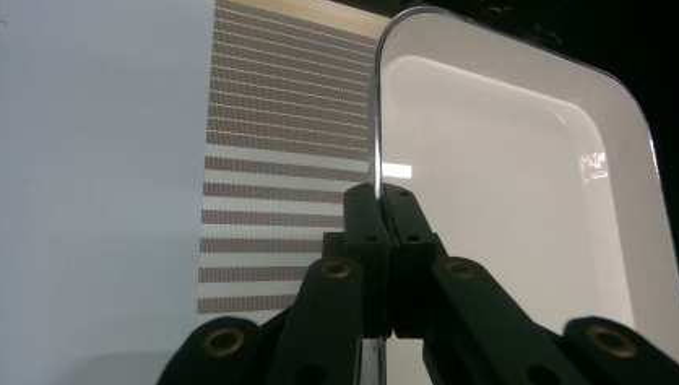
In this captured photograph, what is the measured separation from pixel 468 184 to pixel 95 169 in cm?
26.0

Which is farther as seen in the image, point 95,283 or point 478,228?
point 95,283

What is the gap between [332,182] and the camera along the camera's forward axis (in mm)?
331

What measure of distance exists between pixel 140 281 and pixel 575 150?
0.31 meters

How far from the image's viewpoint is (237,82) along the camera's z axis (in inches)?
12.63

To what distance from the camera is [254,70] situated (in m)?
0.33

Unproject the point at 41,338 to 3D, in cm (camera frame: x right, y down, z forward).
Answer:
(-19.0, 9.3, 22.4)

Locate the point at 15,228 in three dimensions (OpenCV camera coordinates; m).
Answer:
(-0.215, 0.024, 0.233)

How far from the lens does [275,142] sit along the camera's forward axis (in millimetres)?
320

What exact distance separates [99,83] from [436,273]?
0.31m

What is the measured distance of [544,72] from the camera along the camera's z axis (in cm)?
20.3

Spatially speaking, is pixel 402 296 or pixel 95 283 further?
pixel 95 283

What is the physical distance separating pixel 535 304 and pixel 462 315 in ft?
0.49

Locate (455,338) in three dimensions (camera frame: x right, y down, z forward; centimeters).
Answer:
(2.1, 2.6, 6.2)

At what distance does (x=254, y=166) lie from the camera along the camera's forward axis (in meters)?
0.31

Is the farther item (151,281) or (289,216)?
(289,216)

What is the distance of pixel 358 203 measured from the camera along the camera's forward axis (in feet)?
0.32

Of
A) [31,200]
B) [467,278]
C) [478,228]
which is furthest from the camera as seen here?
[31,200]

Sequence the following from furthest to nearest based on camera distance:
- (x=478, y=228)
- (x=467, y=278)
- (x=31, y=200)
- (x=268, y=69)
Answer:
(x=268, y=69), (x=31, y=200), (x=478, y=228), (x=467, y=278)

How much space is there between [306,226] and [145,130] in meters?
0.15

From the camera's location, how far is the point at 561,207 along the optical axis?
0.661 feet

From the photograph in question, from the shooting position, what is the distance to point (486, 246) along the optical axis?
0.18 m

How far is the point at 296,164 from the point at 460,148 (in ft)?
0.56
